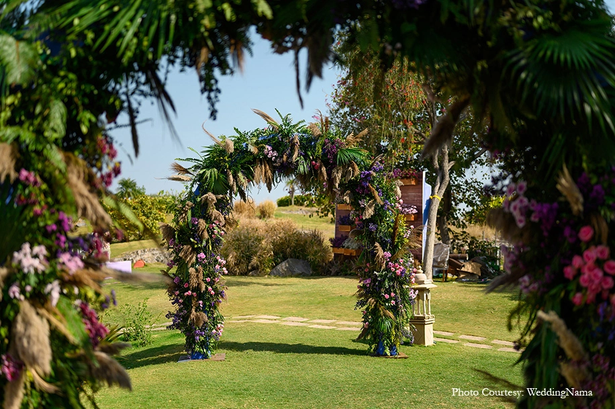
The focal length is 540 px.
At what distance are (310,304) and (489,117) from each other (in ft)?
31.8

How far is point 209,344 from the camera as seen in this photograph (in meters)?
7.56

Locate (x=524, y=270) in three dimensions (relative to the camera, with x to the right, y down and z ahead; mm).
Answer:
(1092, 335, 2727)

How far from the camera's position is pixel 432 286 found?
8539 mm

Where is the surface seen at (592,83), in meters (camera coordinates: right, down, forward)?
(1.26, -0.53, 2.39)

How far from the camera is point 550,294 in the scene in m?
2.55

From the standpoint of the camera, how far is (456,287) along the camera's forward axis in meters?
13.7

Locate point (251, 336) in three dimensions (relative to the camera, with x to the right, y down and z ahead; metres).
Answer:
(-0.94, 2.21, 9.05)

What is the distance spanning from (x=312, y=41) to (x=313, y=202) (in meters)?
15.9

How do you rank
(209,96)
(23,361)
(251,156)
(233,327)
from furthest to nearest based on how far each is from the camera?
1. (233,327)
2. (251,156)
3. (209,96)
4. (23,361)

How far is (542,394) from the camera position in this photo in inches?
100.0

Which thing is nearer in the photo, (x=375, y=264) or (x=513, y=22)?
(x=513, y=22)

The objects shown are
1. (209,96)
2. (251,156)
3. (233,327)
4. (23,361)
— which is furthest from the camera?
(233,327)

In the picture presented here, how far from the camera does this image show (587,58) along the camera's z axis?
238 centimetres

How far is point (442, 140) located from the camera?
8.48 feet

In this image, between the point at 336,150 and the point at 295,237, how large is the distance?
10755mm

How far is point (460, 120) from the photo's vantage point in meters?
15.2

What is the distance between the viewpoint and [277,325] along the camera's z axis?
995 cm

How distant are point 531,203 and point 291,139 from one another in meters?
5.18

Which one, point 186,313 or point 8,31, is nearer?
point 8,31

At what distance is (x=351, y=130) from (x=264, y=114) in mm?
8056

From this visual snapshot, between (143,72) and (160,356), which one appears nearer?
(143,72)

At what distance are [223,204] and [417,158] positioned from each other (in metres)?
11.0
